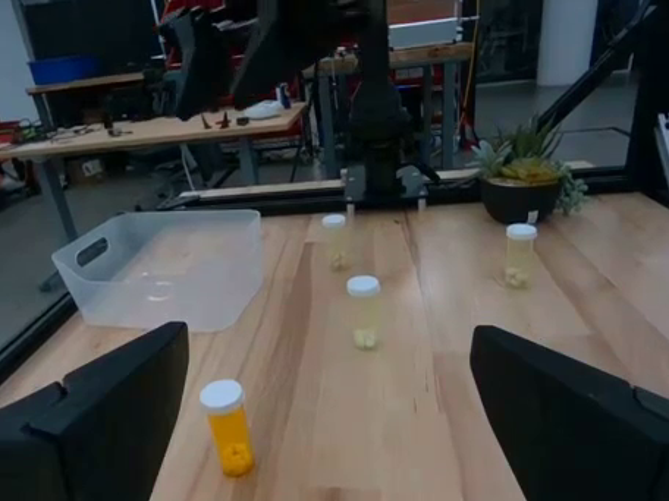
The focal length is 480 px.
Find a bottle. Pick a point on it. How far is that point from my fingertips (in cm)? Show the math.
Where the fingertips would meet: at (341, 351), depth ≈ 11.0 cm
Bottle: at (223, 393), depth ≈ 28.7 cm
Forward = object depth - fingertip depth = 28.7 - 11.0 = 17.7 cm
Right of the fingertips ≈ -5.5 cm
Down from the fingertips ≈ 5.6 cm
Total distance = sqrt(forward^2 + right^2 + down^2) = sqrt(17.7^2 + (-5.5)^2 + 5.6^2) = 19.4 cm
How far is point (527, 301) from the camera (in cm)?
45.3
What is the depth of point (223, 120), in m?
2.259
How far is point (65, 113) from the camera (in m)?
4.309
